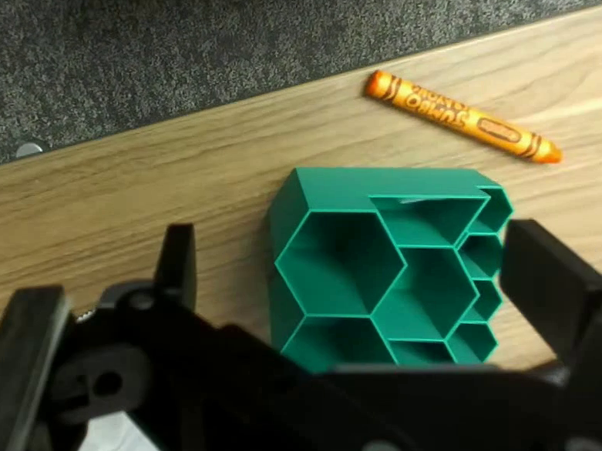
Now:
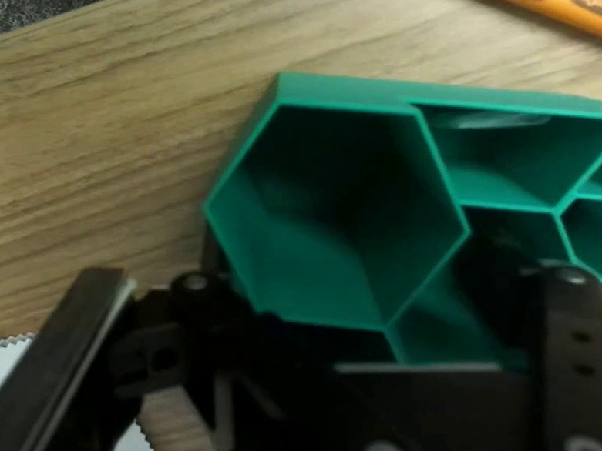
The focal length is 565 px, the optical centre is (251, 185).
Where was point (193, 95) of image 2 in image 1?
[253, 171]
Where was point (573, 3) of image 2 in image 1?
[479, 129]
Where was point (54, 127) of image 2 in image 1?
[162, 188]
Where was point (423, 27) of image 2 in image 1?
[395, 135]
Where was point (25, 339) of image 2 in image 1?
hidden
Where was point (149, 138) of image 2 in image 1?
[223, 196]
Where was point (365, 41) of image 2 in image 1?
[360, 142]
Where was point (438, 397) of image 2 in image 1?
on the gripper
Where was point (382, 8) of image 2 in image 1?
[371, 123]
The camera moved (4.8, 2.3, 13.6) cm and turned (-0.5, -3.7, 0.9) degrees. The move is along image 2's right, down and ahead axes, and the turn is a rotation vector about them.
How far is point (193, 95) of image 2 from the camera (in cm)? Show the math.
Match in image 1: (253, 171)
Lens distortion: small
Corrected for the turn = (253, 171) rotated by (0.5, 3.7, -0.9) degrees = (289, 166)
Shift in x = 289 - 193 = 96 px
Pixels from centre = 289 - 251 = 38 px
Depth = (focal length * move right - pixels from centre * move ahead) / shift = (565 * 4.8 - 38 * 13.6) / 96 = (2712 - 516.8) / 96 = 2195.2 / 96 = 22.9 cm
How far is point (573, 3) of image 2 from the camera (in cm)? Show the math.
Match in image 1: (479, 129)
Lens distortion: small
Corrected for the turn = (479, 129) rotated by (0.5, 3.7, -0.9) degrees = (522, 118)
Shift in y = 118 - 3 = 115 px
Pixels from centre = 118 - 185 = -67 px
Depth = (focal length * move down - pixels from centre * move ahead) / shift = (565 * 2.3 - (-67) * 13.6) / 115 = (1299.5 - (-911.2)) / 115 = 2210.7 / 115 = 19.2 cm
